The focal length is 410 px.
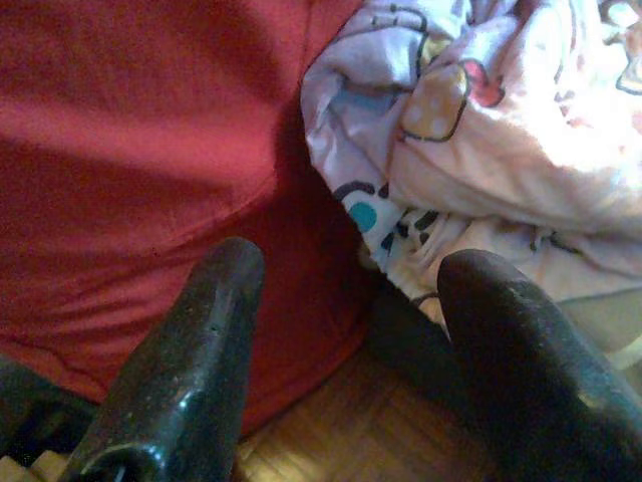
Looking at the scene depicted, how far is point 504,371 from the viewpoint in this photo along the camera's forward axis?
0.073 metres

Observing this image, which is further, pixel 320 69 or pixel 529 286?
pixel 320 69

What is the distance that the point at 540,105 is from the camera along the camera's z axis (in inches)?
10.11

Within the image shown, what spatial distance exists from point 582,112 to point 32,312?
44.0 centimetres

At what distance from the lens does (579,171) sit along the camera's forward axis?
9.34 inches

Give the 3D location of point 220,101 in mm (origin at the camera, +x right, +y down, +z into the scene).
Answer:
(-61, -83, 246)

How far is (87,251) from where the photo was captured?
24.2 cm

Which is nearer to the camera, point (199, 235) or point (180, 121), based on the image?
point (180, 121)

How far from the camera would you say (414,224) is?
0.356 meters

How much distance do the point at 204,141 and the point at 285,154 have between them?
112mm

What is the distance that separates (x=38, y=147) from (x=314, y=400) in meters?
0.595

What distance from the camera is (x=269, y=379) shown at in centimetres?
56.6

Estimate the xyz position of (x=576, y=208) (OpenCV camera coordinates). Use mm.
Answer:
(159, -19, 251)

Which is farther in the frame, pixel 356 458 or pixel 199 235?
pixel 356 458

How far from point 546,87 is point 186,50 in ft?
0.770

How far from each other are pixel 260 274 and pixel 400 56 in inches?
11.56

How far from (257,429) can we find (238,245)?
2.031 ft

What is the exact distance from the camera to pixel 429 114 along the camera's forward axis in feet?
0.976

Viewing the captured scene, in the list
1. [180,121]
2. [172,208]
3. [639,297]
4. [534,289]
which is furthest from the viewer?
[639,297]

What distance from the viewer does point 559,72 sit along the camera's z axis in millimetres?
333

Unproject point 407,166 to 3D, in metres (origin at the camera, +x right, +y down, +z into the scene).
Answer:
(0.066, -0.056, 0.310)

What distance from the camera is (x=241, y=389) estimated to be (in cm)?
7.8

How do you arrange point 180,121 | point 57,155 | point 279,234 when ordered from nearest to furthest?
point 57,155 < point 180,121 < point 279,234
